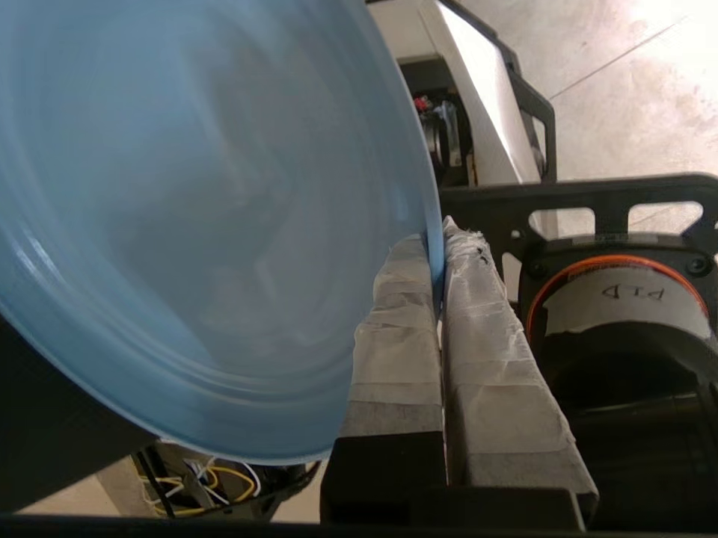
- If I'm looking through this camera, how far away is the plate @ (162,209)? In cm, please. Number only.
= 19.7
- how much deeper in the frame is the spot at pixel (645,137) than the spot at pixel (247,436)
In cm, please. Number only.
= 74.9
- What is the distance between the camera and the spot at pixel (609,102)? In cm, please. Number only.
= 93.5
- Let me know the depth of the spot at pixel (455,101). In cm, please. Number only.
= 78.8
